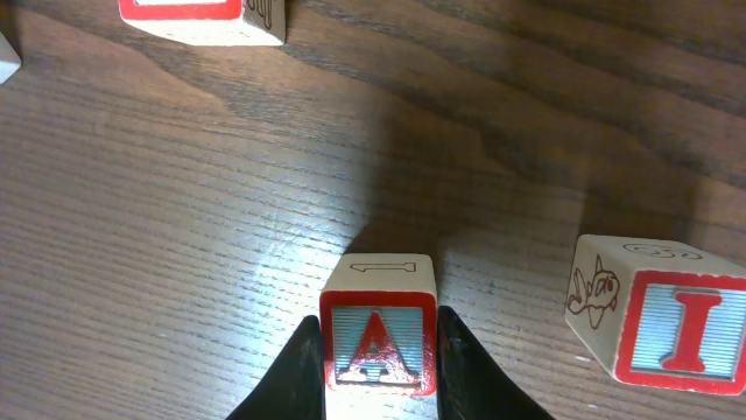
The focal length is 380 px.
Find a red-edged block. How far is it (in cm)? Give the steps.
Pixel: (379, 301)
Edges: (322, 324), (435, 324)
Span in the image = 435 − 322 = 113 px
True span ≈ 2.6 cm
Depth = focal length × true span ÷ span in the image = 380 × 2.6 ÷ 113 = 8.7 cm
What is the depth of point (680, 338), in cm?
8.8
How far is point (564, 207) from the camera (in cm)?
11.4
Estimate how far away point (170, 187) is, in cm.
12.6
